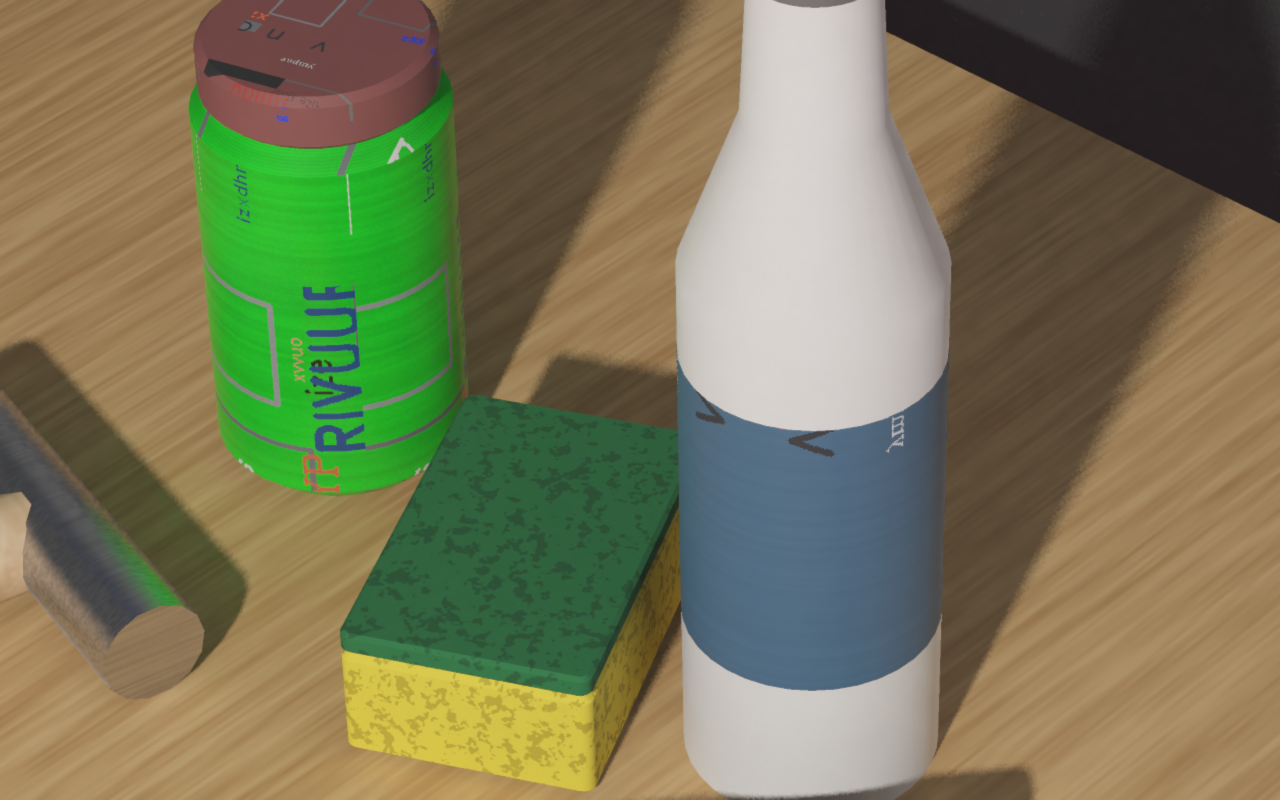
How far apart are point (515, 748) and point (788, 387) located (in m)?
0.13

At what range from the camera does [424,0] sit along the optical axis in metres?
1.35

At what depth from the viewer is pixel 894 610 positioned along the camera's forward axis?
104.8 centimetres

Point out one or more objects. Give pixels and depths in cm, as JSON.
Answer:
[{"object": "jar", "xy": [329, 238], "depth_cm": 111.9}]

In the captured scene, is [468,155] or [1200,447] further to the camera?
[468,155]

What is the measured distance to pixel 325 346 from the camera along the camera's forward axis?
1.14 metres

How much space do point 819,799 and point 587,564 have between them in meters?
0.08

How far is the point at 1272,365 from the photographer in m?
1.21

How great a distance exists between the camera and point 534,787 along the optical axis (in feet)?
3.58

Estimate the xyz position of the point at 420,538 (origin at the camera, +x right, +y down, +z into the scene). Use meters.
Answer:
(-0.052, 0.033, 1.105)

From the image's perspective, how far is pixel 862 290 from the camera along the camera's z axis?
3.256 ft

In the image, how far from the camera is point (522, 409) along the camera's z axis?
1.14 meters

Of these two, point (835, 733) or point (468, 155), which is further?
point (468, 155)

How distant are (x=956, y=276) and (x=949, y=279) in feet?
0.76

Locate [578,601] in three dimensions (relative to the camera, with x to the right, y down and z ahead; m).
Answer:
(-0.014, 0.047, 1.086)

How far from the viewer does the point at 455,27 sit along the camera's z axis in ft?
4.40

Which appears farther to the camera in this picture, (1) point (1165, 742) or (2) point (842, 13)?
(1) point (1165, 742)

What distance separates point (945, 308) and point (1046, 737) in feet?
0.44
